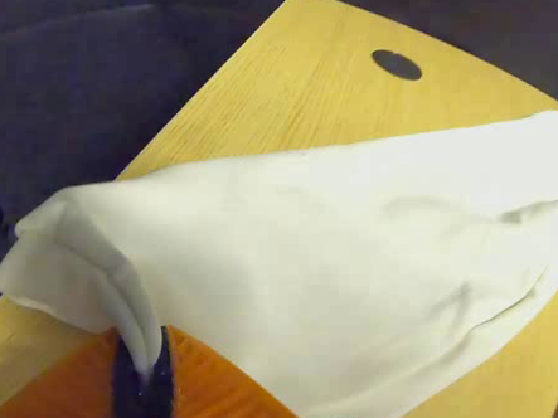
measured depth of the spot at pixel <219, 334> (meters): 0.168
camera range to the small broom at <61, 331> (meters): Not in this picture.
the wooden counter at <299, 68> depth (meters): 0.335
